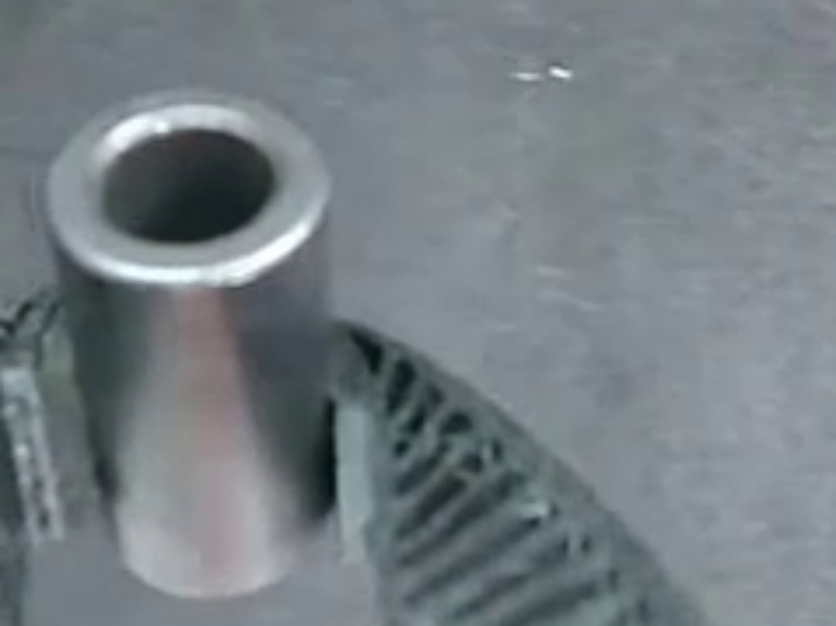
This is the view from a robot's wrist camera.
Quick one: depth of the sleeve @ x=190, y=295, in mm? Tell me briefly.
The sleeve @ x=190, y=295 sits 101 millimetres from the camera.
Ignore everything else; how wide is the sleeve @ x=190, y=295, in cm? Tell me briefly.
To grasp the sleeve @ x=190, y=295, the gripper must open about 1.8 centimetres.
